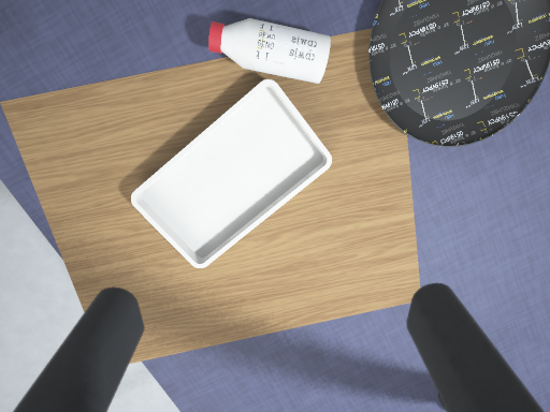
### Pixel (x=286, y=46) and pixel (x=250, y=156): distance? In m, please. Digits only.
0.13

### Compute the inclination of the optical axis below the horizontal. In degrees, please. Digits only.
75

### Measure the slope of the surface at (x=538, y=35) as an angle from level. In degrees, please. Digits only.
28

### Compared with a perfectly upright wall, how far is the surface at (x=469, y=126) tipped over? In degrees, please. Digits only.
68

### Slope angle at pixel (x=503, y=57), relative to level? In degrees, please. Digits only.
0

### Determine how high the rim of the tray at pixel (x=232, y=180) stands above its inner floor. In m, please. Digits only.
0.02

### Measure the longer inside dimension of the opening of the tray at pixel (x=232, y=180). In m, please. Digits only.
0.22

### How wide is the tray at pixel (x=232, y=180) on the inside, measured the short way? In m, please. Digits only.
0.12

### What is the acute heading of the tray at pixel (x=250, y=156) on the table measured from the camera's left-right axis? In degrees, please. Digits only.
39

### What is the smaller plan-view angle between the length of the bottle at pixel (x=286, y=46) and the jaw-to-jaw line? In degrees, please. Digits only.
11

